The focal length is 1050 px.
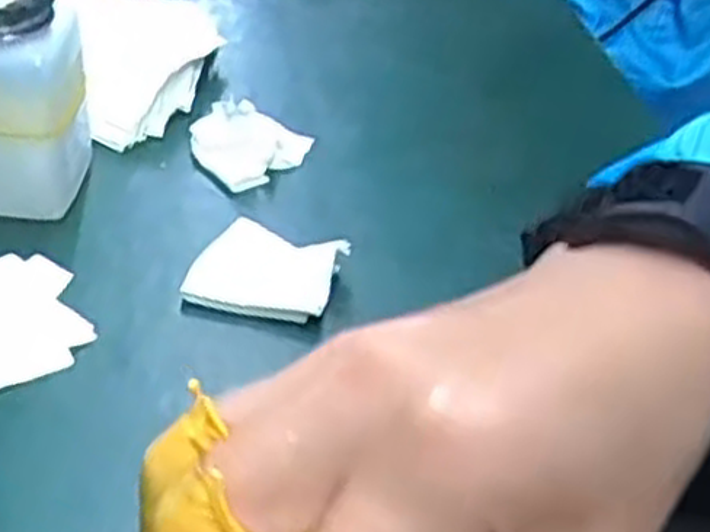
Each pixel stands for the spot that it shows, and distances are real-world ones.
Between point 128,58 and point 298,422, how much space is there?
39.7cm

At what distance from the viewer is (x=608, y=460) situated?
214mm

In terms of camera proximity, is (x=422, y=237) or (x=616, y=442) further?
(x=422, y=237)

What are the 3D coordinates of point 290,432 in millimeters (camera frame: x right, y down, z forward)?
(-13, 32, 205)

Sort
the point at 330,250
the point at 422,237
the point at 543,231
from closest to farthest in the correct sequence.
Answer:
the point at 543,231, the point at 330,250, the point at 422,237

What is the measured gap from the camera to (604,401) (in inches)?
8.45

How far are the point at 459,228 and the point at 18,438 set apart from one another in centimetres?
20.9

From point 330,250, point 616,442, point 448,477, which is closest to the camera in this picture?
point 448,477

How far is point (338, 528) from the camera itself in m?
0.20

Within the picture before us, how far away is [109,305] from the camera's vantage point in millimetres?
392

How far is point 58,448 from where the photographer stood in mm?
346

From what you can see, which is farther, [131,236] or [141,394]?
[131,236]

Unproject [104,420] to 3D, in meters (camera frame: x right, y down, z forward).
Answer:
(-0.087, 0.054, 0.358)

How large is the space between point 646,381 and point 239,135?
11.05 inches

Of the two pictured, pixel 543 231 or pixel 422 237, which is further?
pixel 422 237

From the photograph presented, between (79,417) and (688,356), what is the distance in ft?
0.68

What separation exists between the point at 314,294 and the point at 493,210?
0.11 meters

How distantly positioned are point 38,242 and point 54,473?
0.367 ft

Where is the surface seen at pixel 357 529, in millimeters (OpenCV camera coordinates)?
(0, 47, 193)

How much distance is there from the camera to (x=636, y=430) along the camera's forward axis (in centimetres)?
21.9

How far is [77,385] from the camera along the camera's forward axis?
0.37m

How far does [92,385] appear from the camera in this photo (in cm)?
36.7

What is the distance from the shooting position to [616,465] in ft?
0.70
